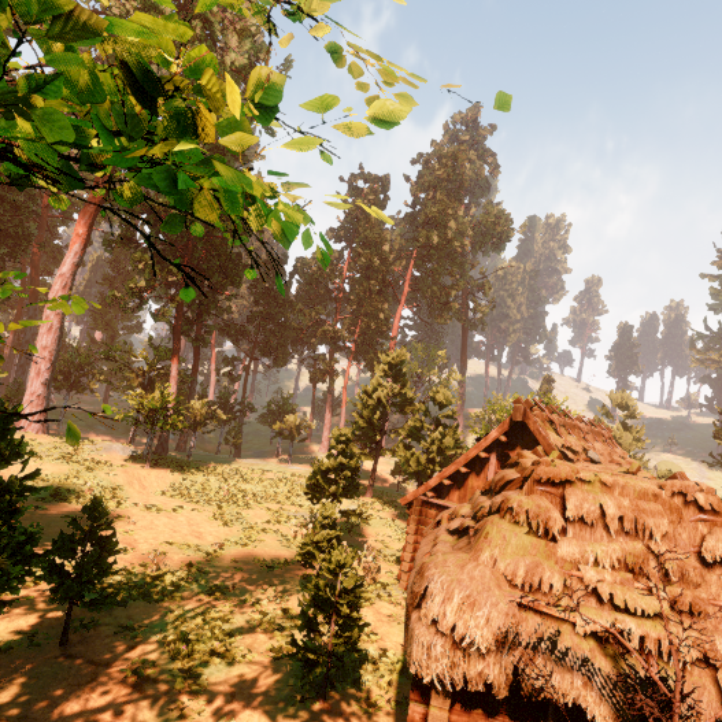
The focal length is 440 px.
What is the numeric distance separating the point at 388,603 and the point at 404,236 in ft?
205

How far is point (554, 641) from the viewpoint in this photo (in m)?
6.04

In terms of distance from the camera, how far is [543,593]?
21.8ft

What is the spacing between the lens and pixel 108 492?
24.9 metres

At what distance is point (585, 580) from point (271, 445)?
55051mm

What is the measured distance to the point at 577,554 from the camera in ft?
23.0

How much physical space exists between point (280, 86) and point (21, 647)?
46.0 feet

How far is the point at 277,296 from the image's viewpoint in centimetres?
5213

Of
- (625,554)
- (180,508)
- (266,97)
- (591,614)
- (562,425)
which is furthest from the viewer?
(180,508)

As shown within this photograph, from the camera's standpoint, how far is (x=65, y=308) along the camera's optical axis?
786 centimetres

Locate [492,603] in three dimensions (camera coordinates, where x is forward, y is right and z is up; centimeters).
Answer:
(636, 201, -370)

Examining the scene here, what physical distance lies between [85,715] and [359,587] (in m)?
6.17

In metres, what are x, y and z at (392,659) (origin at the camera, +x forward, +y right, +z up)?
(12.20, 0.93, -8.71)

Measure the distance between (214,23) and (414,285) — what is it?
1450 inches

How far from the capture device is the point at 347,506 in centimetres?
2870

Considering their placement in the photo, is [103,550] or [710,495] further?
[103,550]

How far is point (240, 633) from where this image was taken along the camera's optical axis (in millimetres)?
12688

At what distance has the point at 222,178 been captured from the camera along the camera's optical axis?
9.18 feet

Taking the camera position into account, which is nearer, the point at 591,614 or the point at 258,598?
the point at 591,614

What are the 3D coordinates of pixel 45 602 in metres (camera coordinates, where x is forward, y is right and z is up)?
(13.05, -9.29, -7.17)

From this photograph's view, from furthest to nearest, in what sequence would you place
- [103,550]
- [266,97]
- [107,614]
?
[107,614] > [103,550] > [266,97]

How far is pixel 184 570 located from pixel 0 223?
35681mm

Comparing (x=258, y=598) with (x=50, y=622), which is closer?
(x=50, y=622)
